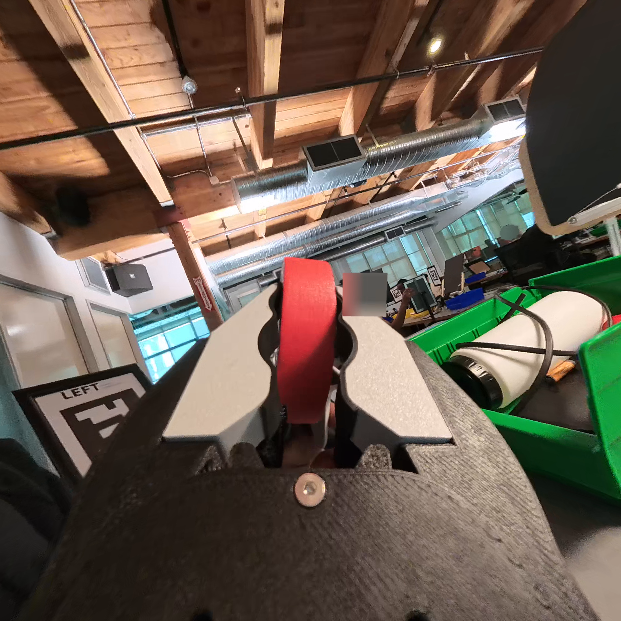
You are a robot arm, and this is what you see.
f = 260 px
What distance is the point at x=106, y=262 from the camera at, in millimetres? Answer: 3928 millimetres
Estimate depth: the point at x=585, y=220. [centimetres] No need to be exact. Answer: 46 centimetres
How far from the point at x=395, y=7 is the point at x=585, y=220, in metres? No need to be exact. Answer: 2.98 metres
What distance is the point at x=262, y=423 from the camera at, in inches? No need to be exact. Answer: 3 inches
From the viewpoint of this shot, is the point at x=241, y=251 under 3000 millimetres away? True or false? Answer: false
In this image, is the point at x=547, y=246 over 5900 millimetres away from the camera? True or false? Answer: false
